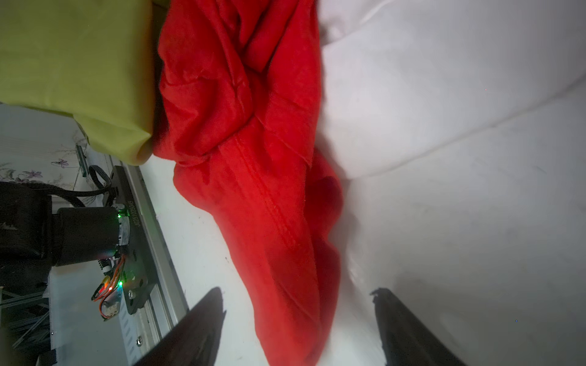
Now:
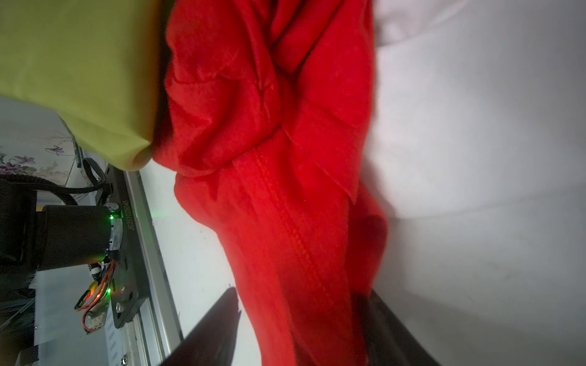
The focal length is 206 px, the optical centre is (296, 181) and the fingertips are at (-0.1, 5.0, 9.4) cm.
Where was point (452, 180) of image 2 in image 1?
[381, 141]
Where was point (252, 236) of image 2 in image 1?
[240, 212]
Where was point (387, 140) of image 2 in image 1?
[334, 117]
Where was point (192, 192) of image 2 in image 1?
[188, 180]
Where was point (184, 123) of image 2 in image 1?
[176, 117]
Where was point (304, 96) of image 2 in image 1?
[271, 89]
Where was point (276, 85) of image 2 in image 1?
[247, 82]
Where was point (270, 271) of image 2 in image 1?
[256, 238]
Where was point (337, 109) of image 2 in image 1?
[295, 97]
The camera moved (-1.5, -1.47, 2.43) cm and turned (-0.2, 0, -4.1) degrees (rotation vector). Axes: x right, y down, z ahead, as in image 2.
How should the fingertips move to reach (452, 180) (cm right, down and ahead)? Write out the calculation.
Same point in image 1: (381, 141)
Lens distortion: small
Without the rotation = (381, 141) rotated by (0.2, 0, 4.1) degrees = (384, 146)
Disparity in x = 384 - 452 = -68 px
Pixels from centre = 384 - 296 = 88 px
Depth = (focal length * move right - pixels from centre * move ahead) / disparity = (206 * (-1.5) - 88 * 2.43) / (-68) = (-309 - 213.84) / (-68) = -522.84 / (-68) = 7.7 cm
Right of the camera = (x - centre x) * depth / focal length = (452 - 296) * 7.7 / 206 = 5.8 cm
Down from the camera = (y - centre y) * depth / focal length = (180 - 181) * 7.7 / 206 = 0.0 cm
Offset = (right, down, depth) - fingertips = (5.8, 0.0, 7.7) - (-0.1, 5.0, 9.4) = (5.9, -5.0, -1.7) cm
Would the fingertips close on that exact spot? no
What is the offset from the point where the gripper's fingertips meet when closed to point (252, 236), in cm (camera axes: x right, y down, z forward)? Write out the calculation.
Same point in image 1: (240, 212)
Lens distortion: small
Without the rotation = (240, 212) rotated by (0.2, 0, 4.1) degrees = (238, 207)
Disparity in y = 207 - 236 = -29 px
Pixels from centre = 207 - 181 = 26 px
Depth = (focal length * move down - pixels from centre * move ahead) / disparity = (206 * (-1.47) - 26 * 2.43) / (-29) = (-302.82 - 63.18) / (-29) = -366 / (-29) = 12.6 cm
Right of the camera: about -2.7 cm
Down from the camera: about 3.2 cm
Offset = (right, down, depth) - fingertips = (-2.7, 3.2, 12.6) - (-0.1, 5.0, 9.4) = (-2.6, -1.8, 3.2) cm
Would the fingertips close on that exact spot? no
